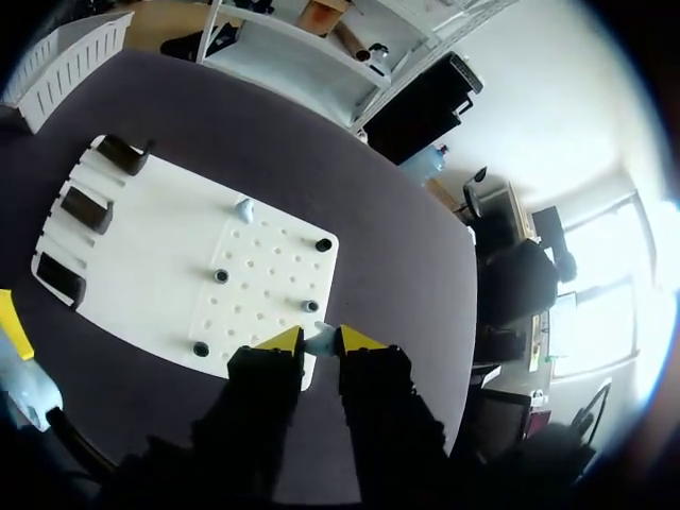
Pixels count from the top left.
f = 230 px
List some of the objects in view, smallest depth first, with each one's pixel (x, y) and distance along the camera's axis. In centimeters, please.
white pegboard: [175, 274], 14.6 cm
clear plastic bottle: [429, 162], 141.5 cm
cardboard box: [432, 185], 191.5 cm

